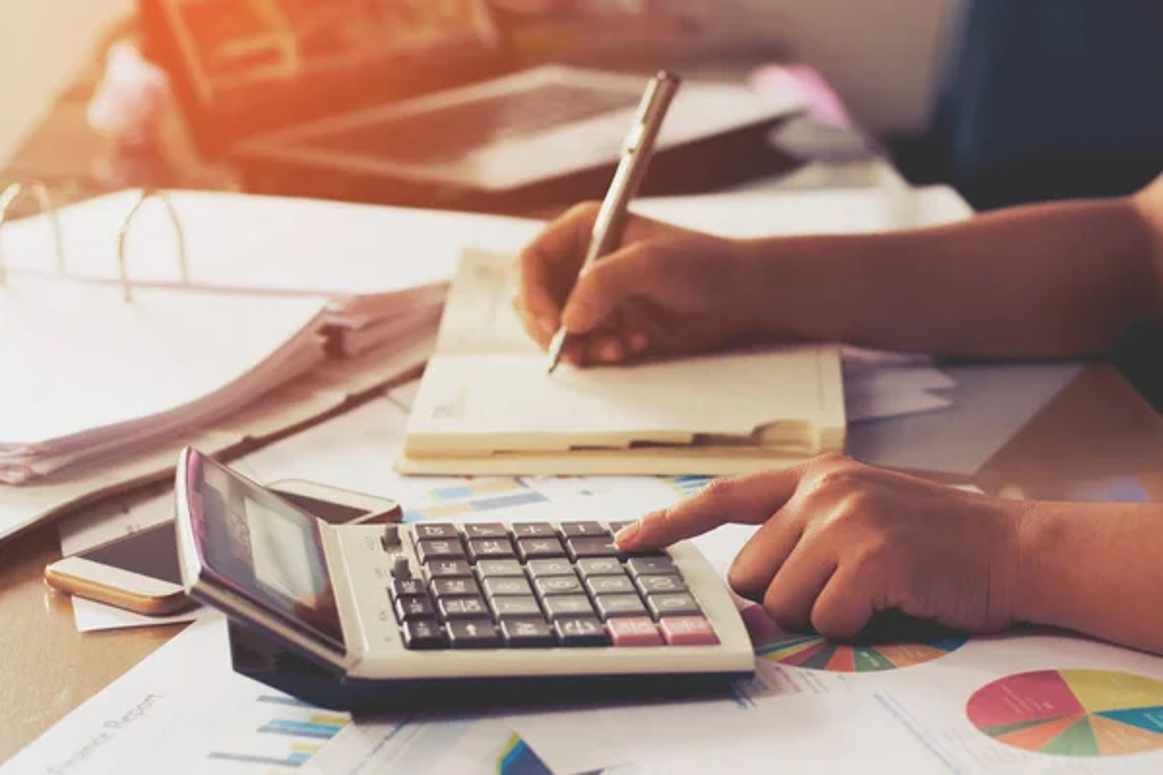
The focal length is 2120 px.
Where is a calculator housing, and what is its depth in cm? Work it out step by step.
Location: (371, 624)
Edge pixels: (181, 562), (747, 675)
Apparent size = √((747 - 181)² + (675 - 562)²) = 577 px
Real size ≈ 17.9 cm
Depth = focal length × real size / apparent size = 2120 × 17.9 / 577 = 65.8 cm
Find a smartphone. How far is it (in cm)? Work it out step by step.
Location: (157, 551)
Edge pixels: (53, 586), (398, 504)
Apparent size = √((398 - 53)² + (586 - 504)²) = 355 px
Real size ≈ 12.4 cm
Depth = focal length × real size / apparent size = 2120 × 12.4 / 355 = 74.1 cm
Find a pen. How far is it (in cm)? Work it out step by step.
Location: (625, 181)
Edge pixels: (547, 371), (667, 72)
Apparent size = √((667 - 547)² + (371 - 72)²) = 322 px
Real size ≈ 14.0 cm
Depth = focal length × real size / apparent size = 2120 × 14.0 / 322 = 92.2 cm
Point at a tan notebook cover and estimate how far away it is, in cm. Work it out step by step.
Location: (607, 403)
Edge pixels: (421, 388), (844, 419)
Apparent size = √((844 - 421)² + (419 - 388)²) = 424 px
Real size ≈ 17.2 cm
Depth = focal length × real size / apparent size = 2120 × 17.2 / 424 = 86.0 cm
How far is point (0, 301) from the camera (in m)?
0.96
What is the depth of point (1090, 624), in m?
0.70
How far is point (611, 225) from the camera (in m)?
0.92
